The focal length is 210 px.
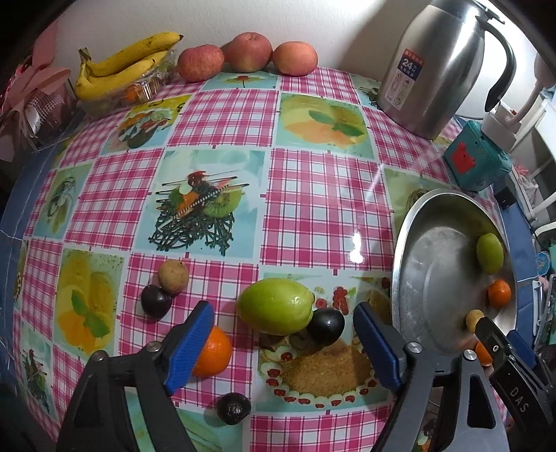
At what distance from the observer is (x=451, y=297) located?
0.167m

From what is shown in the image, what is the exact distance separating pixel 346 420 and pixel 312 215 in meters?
0.182

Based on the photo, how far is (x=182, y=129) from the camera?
0.682 feet

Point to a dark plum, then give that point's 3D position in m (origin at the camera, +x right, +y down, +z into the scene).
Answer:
[326, 326], at (0.030, 0.055, 0.134)

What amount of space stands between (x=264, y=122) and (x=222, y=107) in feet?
0.211

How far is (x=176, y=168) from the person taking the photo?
19.0cm

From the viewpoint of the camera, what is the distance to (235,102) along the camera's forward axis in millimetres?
227

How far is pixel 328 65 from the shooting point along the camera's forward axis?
0.933 ft

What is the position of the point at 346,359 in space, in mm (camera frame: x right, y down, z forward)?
(51, 90, 145)

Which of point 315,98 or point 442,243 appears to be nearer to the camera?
point 442,243

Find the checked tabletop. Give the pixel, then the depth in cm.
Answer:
(313,195), 18.8 cm

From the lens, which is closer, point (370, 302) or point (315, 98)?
point (370, 302)

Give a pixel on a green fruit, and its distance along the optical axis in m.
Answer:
(275, 306), 0.123 m

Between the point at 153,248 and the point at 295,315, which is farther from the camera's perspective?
the point at 153,248

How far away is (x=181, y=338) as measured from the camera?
76mm

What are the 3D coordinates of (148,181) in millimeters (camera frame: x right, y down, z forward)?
(-138, -66, 184)

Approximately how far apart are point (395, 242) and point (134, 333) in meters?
0.247

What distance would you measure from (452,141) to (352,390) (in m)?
0.408

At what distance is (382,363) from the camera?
0.071 m

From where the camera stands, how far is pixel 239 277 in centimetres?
16.1

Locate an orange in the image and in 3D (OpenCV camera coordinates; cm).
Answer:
(212,351), at (-4.2, 6.5, 11.4)
